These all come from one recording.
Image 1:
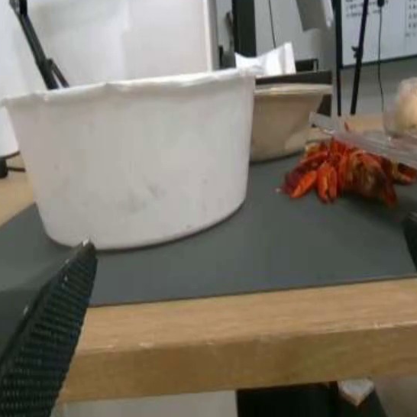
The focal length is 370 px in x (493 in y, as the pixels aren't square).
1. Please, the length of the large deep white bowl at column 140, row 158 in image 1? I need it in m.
0.181 meters
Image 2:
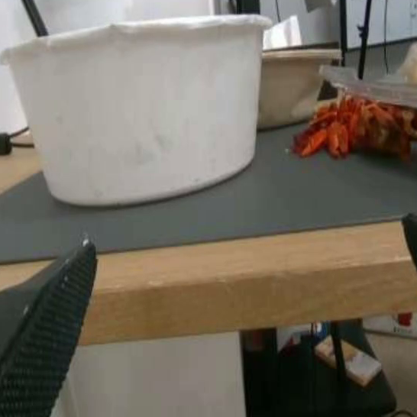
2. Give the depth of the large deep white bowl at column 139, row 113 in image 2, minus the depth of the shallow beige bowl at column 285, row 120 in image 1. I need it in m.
-0.221 meters
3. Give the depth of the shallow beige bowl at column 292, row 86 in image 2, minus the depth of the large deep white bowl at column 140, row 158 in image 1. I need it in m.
0.202 meters
